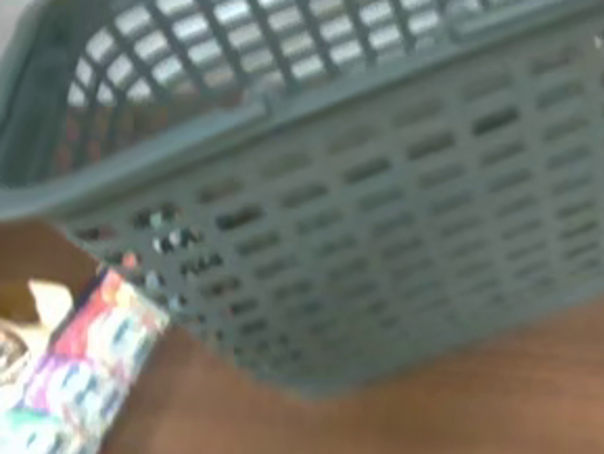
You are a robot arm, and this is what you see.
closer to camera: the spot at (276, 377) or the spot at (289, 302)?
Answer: the spot at (289, 302)
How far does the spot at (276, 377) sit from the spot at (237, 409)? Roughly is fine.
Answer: 0.09 m
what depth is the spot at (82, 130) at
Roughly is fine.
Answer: 0.50 m
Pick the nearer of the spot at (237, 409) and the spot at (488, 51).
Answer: the spot at (488, 51)
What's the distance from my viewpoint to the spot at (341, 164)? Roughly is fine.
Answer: 0.34 m
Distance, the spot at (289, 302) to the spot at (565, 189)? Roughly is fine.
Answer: 0.18 m
